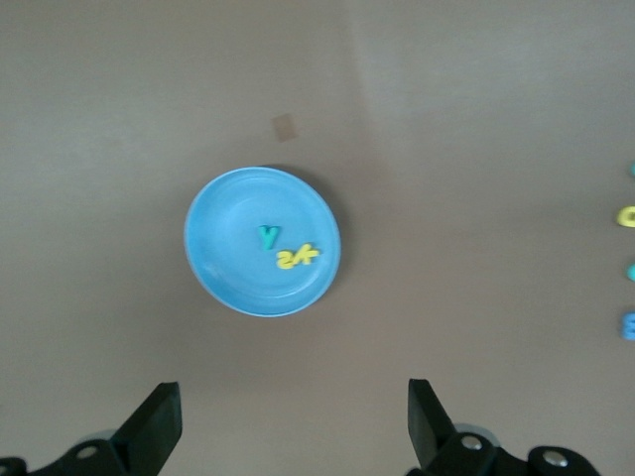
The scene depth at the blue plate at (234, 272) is 20 in.
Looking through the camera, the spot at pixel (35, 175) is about 20 in away.
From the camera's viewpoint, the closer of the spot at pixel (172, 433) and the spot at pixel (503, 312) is the spot at pixel (172, 433).
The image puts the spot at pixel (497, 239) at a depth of 19 in.
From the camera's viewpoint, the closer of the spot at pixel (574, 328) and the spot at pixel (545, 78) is the spot at pixel (545, 78).
